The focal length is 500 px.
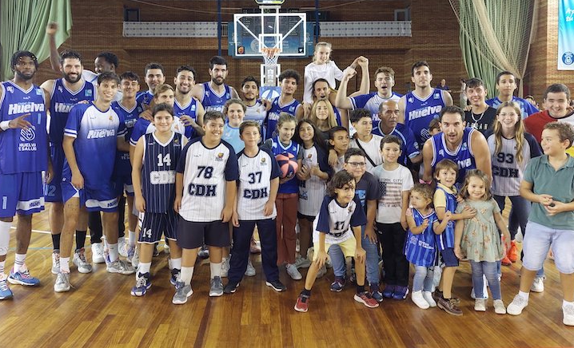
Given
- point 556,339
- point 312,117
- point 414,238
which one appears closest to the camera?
point 556,339

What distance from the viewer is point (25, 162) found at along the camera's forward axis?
3838 mm

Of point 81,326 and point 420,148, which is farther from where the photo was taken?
point 420,148

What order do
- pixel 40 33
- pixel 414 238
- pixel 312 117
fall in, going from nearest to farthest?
pixel 414 238 → pixel 312 117 → pixel 40 33

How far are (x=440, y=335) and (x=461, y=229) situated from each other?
2.58 ft

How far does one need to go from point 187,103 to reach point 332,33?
15.1 m

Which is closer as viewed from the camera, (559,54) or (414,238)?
(414,238)

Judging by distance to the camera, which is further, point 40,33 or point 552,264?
point 40,33

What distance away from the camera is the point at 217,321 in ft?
11.0

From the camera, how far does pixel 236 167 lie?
3.76 metres

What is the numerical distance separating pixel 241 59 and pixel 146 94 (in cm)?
1575

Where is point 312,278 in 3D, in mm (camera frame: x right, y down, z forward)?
(183, 761, 3614)

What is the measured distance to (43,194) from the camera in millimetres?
4088

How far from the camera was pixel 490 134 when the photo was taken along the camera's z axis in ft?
13.3

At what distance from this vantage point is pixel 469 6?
1174cm

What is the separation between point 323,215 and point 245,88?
1628mm

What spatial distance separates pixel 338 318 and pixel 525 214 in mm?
1869

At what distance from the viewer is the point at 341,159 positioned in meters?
4.13

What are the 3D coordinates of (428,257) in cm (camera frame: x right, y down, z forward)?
(101, 60, 357)

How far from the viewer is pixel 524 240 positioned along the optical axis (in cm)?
349

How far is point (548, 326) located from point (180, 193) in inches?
106

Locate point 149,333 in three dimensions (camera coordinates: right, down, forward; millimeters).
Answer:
(-875, 1012, 3176)

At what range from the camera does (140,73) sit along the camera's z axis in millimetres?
19007
